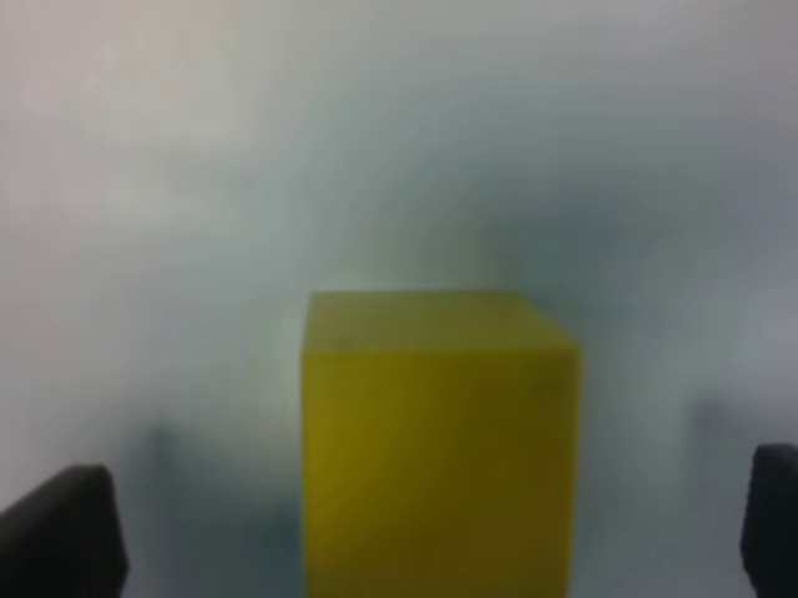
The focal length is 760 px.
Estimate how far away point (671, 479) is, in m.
0.173
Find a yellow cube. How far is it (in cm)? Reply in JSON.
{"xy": [442, 395], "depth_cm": 11.3}
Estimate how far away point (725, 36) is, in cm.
15.3
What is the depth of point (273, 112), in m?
0.143
